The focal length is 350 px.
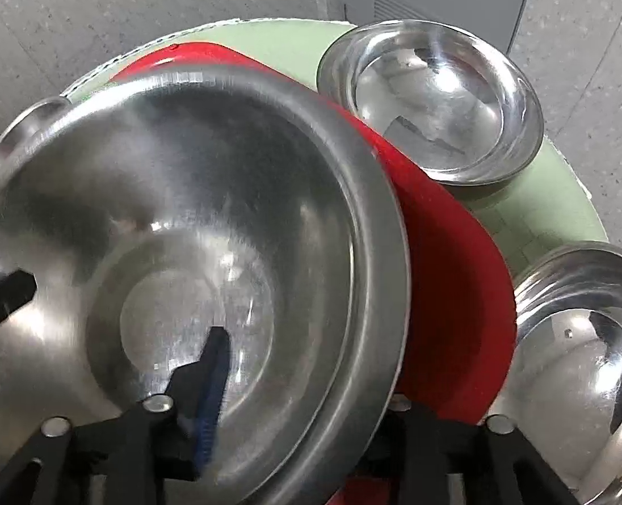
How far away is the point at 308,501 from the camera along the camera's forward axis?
69 mm

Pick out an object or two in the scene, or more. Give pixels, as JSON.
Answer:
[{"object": "red plate", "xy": [458, 282]}]

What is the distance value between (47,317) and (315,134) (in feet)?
0.56

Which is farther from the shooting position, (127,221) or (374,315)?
(127,221)

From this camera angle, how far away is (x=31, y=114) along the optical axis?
0.725 feet

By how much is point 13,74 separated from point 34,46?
0.432 ft

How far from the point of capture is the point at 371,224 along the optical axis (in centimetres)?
9.7

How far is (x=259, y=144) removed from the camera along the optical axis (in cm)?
14.2

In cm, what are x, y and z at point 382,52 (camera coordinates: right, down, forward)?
(5.7, -14.9, 23.0)

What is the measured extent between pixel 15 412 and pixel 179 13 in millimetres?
1439

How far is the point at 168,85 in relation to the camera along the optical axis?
138 mm

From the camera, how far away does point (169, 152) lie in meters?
0.16

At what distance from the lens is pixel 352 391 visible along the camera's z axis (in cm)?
7.8

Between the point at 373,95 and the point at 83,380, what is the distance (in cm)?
24.9

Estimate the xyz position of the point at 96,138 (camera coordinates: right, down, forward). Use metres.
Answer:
(-0.110, -0.060, 0.151)

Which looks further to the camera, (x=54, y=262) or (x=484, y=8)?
(x=484, y=8)

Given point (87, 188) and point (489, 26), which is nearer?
point (87, 188)

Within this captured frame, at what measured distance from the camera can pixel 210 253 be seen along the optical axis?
0.17 metres
